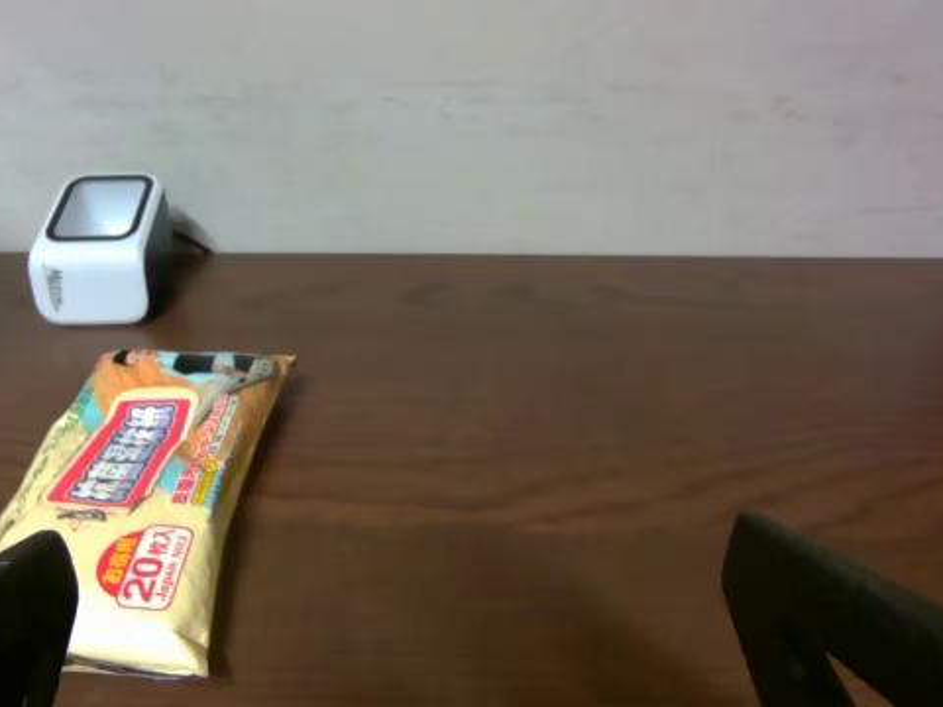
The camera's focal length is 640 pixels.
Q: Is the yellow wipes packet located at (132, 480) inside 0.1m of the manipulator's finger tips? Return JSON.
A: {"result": false}
